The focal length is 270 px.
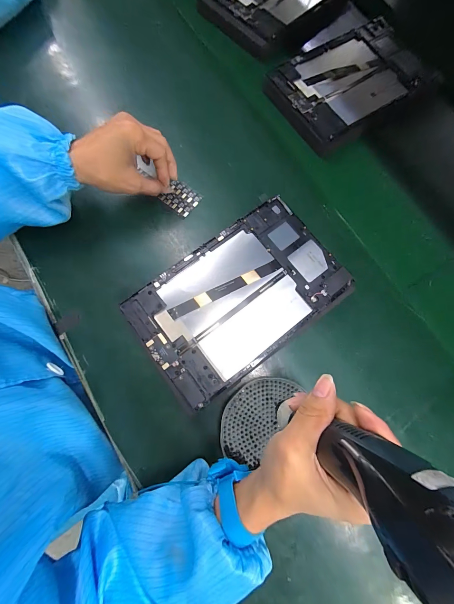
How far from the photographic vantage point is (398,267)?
0.357 metres

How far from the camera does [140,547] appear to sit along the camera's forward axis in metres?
0.235

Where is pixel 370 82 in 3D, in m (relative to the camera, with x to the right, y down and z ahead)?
(0.218, -0.335, 0.399)

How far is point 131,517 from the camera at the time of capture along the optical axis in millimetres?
255

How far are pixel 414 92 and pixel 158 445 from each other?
60.1 centimetres

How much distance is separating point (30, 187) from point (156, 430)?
29.3 centimetres

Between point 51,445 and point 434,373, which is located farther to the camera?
point 434,373

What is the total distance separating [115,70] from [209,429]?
1.895ft

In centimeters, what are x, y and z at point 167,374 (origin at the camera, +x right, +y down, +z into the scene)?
(-6.4, 7.9, 30.1)

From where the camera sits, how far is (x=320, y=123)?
375 mm

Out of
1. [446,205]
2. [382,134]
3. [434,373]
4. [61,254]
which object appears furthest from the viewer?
[446,205]

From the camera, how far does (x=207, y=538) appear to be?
0.204 m

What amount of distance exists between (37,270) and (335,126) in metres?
0.445

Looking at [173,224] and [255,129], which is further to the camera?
[255,129]

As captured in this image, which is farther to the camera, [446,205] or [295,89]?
[446,205]

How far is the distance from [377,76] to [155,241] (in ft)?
1.376

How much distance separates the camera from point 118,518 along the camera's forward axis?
10.16 inches

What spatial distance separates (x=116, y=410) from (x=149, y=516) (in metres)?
0.119

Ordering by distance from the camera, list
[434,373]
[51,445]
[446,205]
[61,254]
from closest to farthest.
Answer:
[51,445], [434,373], [61,254], [446,205]

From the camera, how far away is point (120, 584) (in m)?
0.235

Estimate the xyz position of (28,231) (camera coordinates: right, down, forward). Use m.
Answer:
(-0.252, -0.090, 0.353)

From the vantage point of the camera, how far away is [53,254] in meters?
0.357

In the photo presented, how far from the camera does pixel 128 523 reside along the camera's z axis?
252 millimetres
